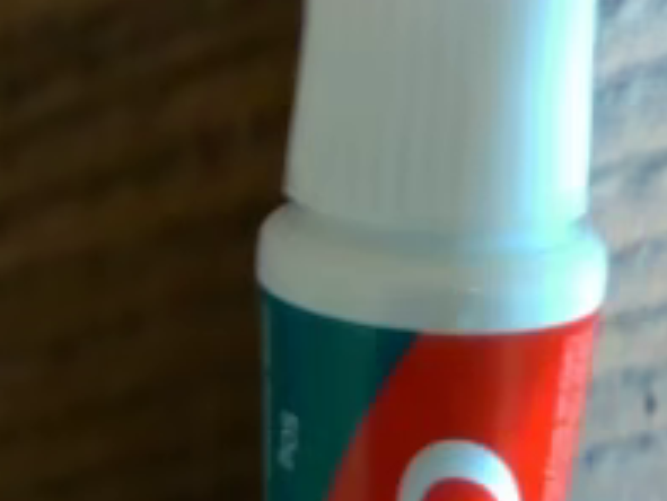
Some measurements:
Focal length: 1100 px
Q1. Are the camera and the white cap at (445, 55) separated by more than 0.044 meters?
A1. Yes.

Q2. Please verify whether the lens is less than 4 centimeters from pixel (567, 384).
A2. No.

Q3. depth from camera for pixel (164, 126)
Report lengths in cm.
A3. Roughly 8.1 centimeters.

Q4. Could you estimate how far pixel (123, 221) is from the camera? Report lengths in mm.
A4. Roughly 82 millimeters.

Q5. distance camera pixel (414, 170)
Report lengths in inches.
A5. Roughly 2.5 inches.

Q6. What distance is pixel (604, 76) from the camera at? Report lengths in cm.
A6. Roughly 8.1 centimeters.

